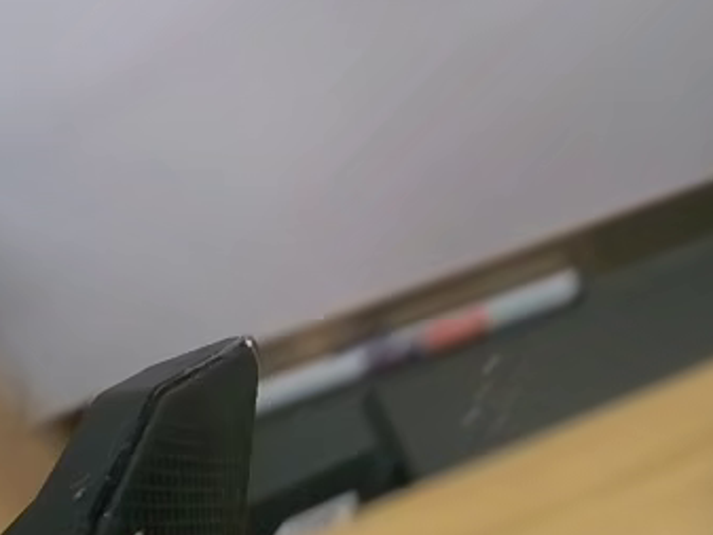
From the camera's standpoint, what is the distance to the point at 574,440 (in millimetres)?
331

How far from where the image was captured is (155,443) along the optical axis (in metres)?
0.08

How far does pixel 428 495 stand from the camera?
1.102 ft

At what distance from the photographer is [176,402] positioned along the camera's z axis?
0.276 feet

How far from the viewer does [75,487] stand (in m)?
0.07

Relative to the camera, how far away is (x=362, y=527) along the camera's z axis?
0.34 metres

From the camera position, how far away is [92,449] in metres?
0.08
